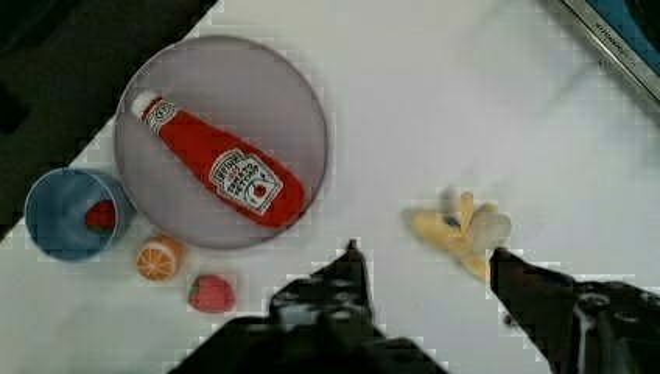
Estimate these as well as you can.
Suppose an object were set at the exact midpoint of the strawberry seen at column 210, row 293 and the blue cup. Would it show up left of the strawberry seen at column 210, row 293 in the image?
yes
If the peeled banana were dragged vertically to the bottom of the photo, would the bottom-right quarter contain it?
yes
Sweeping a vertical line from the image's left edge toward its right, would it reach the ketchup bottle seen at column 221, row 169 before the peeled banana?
yes
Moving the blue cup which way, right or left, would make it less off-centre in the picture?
right
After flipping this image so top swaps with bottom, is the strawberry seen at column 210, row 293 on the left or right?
left
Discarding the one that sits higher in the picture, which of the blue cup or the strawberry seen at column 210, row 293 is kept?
the strawberry
